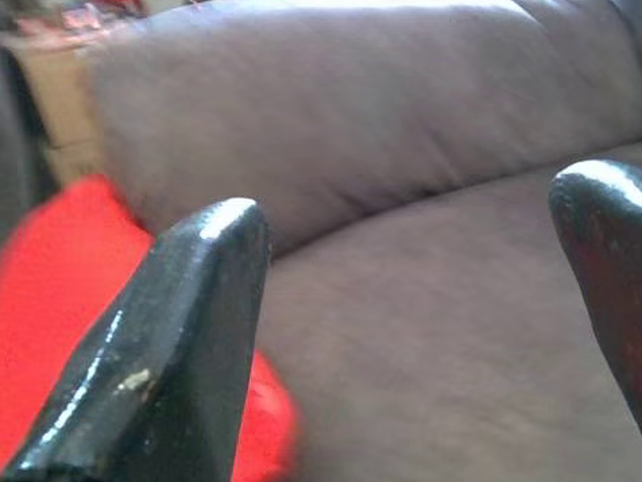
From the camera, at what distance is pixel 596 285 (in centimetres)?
8.6

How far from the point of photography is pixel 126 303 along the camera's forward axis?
66 mm

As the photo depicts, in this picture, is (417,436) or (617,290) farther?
(417,436)

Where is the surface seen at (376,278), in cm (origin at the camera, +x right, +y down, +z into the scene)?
(4.0, 2.7, 37.6)

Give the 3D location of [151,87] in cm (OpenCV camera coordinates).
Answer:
(-13.0, -11.8, 42.1)

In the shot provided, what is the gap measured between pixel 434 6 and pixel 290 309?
1.200ft

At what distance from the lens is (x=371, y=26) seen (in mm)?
487

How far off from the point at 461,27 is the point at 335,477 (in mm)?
440

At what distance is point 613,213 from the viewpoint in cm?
7.8

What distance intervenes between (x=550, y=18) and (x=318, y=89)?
1.079ft

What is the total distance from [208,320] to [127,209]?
1.264 ft

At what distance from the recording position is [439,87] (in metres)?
0.47

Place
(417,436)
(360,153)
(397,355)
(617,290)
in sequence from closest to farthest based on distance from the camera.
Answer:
1. (617,290)
2. (417,436)
3. (397,355)
4. (360,153)

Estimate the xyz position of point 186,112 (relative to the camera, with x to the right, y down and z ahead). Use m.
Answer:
(-0.100, -0.095, 0.406)

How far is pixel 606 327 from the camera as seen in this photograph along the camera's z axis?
0.274 feet

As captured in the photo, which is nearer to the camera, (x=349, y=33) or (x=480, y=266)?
(x=480, y=266)

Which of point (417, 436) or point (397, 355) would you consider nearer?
point (417, 436)

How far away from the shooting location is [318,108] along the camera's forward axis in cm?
42.4

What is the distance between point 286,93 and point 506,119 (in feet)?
0.70

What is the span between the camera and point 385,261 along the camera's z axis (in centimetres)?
39.0

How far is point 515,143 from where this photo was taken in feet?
1.62

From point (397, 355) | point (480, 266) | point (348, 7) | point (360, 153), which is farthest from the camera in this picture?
point (348, 7)

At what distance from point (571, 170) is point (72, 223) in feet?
1.34
